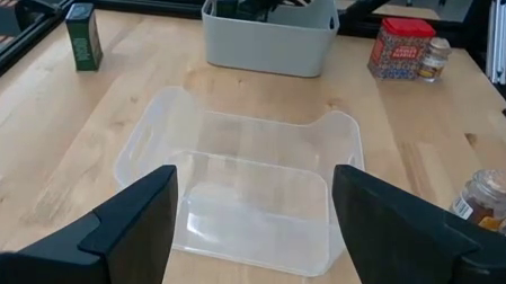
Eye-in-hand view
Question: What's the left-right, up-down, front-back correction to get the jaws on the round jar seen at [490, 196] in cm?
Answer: 23 cm to the right, then 11 cm down, then 18 cm forward

